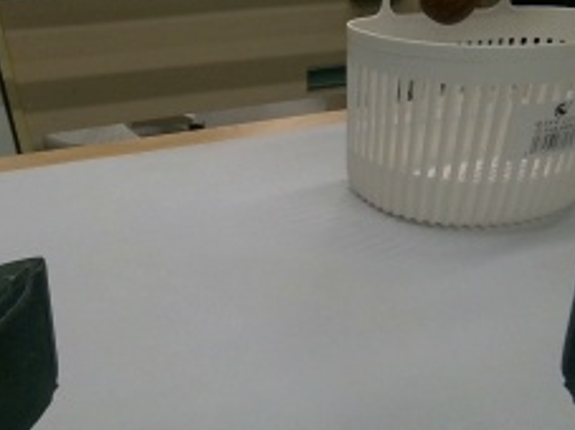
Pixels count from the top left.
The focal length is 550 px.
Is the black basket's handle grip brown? The grip is brown, but the basket is white.
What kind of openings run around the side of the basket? Narrow vertical slots
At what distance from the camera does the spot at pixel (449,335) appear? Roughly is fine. 24 cm.
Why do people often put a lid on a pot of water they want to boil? The lid keeps heat in, so the water boils sooner.
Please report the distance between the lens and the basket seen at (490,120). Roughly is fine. 29 cm.
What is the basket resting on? The basket is resting on the white tabletop.
